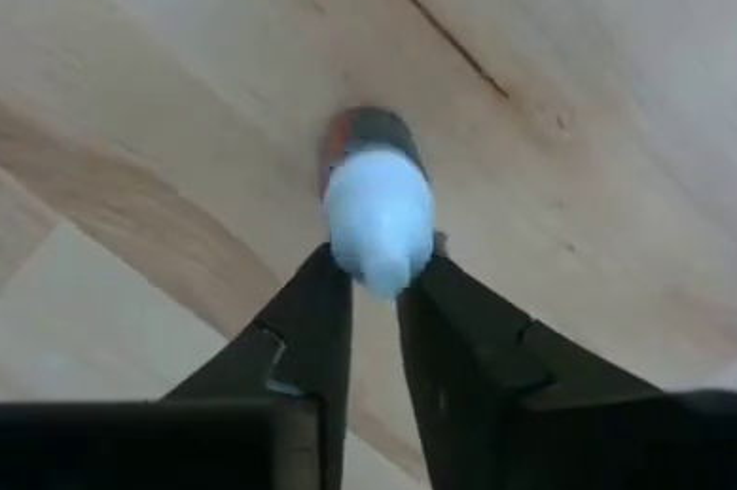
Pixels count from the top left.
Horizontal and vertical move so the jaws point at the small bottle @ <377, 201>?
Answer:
left: 0.3 centimetres; up: 1.8 centimetres
